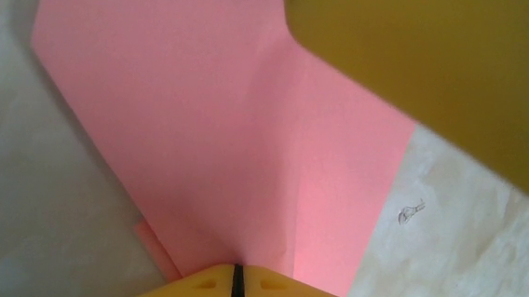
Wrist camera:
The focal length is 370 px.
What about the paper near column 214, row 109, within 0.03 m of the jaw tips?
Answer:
no
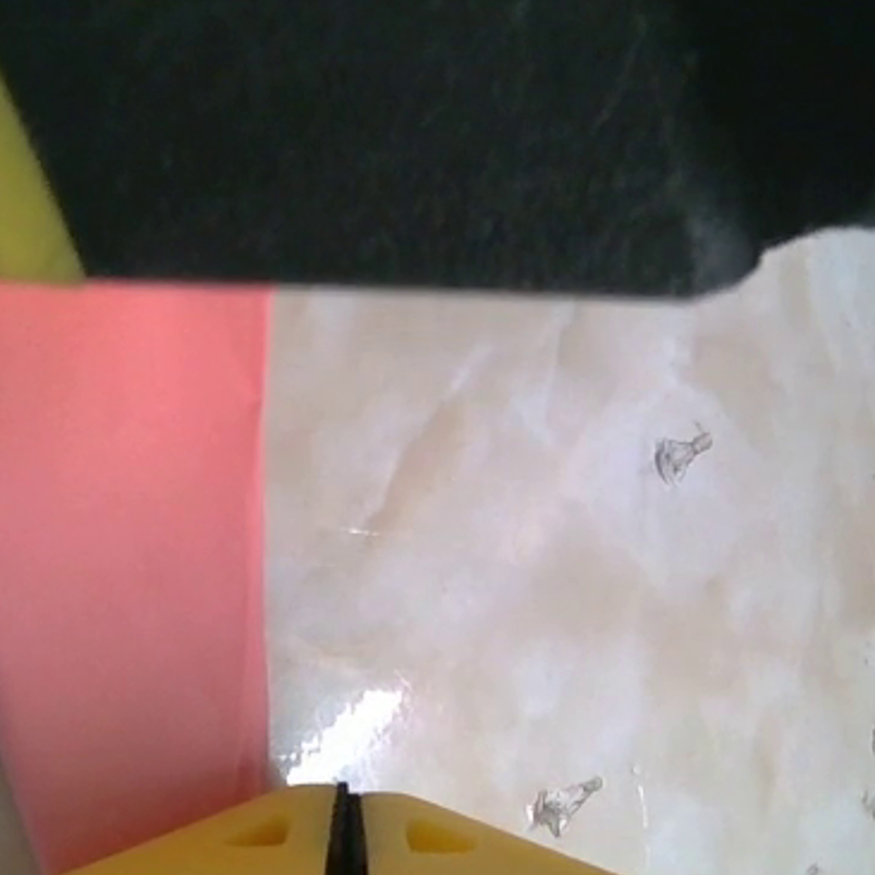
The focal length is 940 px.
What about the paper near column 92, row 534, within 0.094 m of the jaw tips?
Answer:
yes
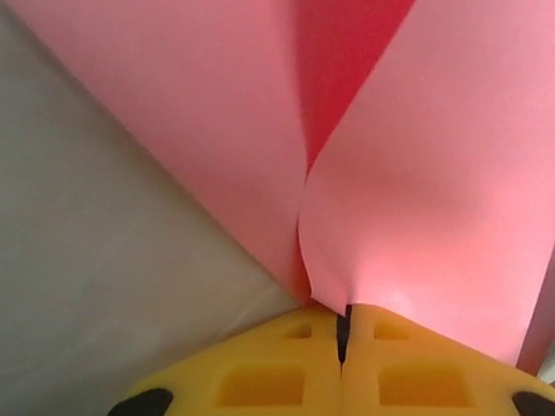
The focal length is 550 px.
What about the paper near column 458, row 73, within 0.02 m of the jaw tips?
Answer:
no
